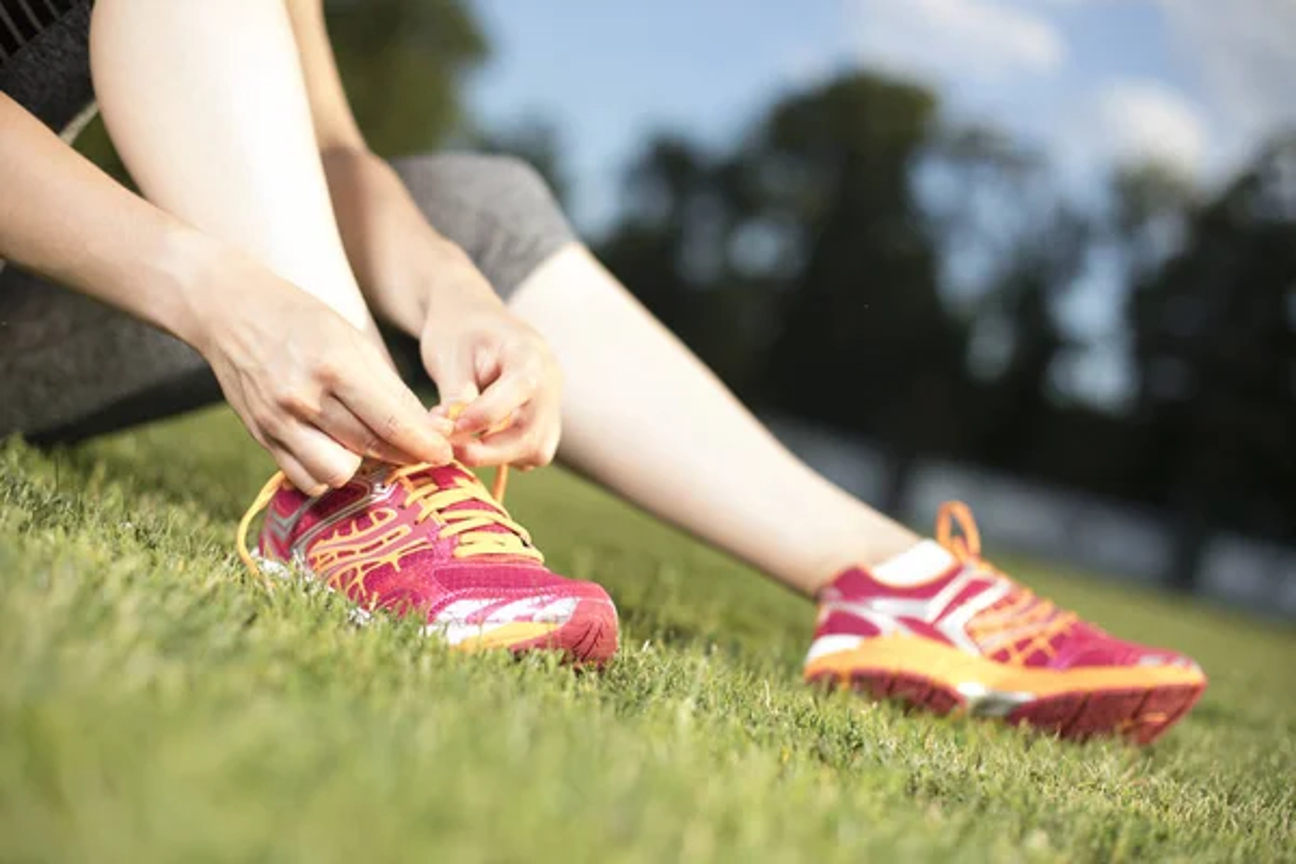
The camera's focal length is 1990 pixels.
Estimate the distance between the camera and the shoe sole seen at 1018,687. about 1.26 meters
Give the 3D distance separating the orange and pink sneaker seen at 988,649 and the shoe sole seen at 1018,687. about 0.03 meters
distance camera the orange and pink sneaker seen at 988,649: about 1.28 meters
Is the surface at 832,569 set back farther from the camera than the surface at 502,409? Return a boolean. true
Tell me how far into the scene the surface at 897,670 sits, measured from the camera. about 1.26 meters
